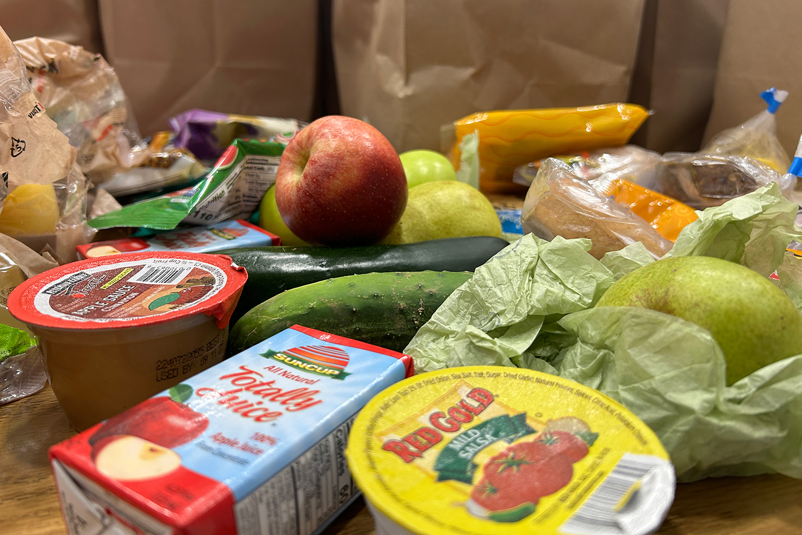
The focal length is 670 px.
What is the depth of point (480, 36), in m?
0.515
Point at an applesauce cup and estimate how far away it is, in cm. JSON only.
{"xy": [128, 325], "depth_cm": 22.0}
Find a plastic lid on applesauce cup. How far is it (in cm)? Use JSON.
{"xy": [130, 291], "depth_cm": 24.6}
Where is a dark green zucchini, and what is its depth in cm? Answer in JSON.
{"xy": [352, 262], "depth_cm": 32.1}
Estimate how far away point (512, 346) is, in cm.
25.2
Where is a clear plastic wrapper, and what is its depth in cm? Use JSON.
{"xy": [584, 214], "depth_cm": 34.0}
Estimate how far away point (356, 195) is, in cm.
32.1
